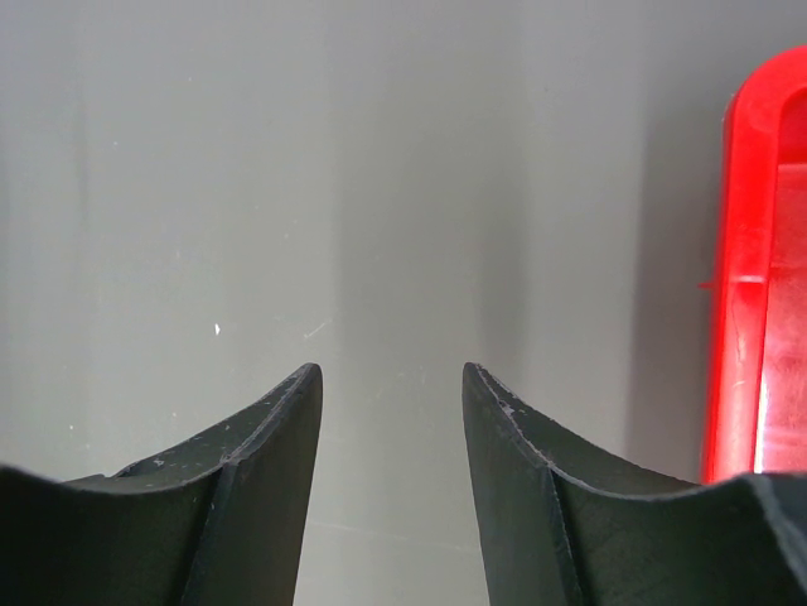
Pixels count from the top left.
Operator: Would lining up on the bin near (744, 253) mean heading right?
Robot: yes
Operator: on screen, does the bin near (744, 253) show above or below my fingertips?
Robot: In the image, the bin near (744, 253) is above the fingertips.
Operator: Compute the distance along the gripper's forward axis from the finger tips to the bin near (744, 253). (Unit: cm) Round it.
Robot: That'd be 4 centimetres.
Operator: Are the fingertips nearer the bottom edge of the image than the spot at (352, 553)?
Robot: No.
